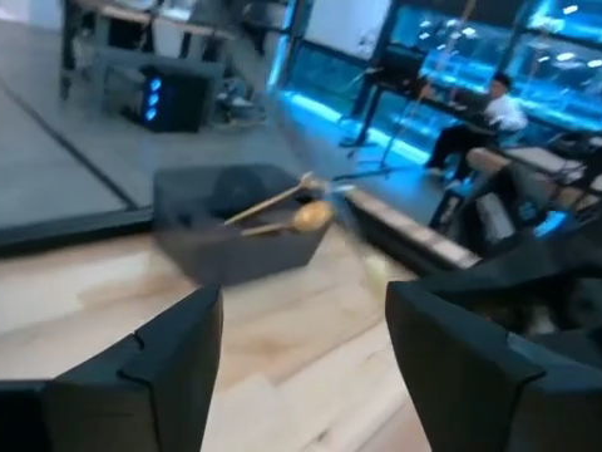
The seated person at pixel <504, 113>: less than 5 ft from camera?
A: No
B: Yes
A: No
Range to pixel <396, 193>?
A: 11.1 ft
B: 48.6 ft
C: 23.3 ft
A: 11.1 ft
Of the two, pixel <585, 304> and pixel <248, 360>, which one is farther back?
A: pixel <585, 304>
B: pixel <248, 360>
B: pixel <248, 360>
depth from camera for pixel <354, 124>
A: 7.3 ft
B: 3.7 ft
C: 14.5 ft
C: 14.5 ft
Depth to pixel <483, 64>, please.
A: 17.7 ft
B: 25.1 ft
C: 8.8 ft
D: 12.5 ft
D: 12.5 ft
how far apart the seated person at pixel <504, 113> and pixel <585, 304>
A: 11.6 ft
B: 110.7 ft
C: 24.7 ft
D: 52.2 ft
A: 11.6 ft
